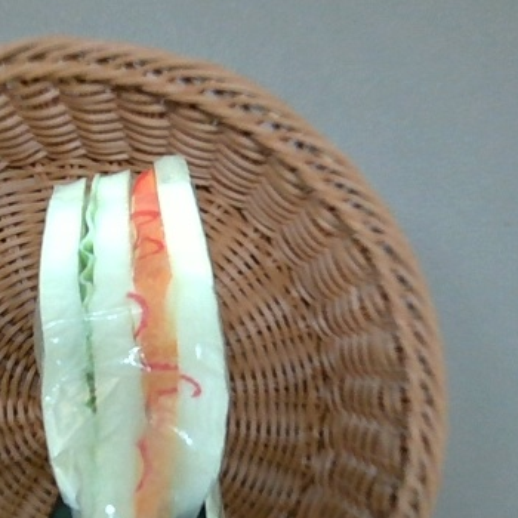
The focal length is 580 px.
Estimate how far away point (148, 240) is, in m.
0.153
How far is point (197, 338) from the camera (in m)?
0.143
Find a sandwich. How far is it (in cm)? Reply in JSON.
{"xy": [132, 382], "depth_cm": 14.0}
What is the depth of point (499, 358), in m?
0.282
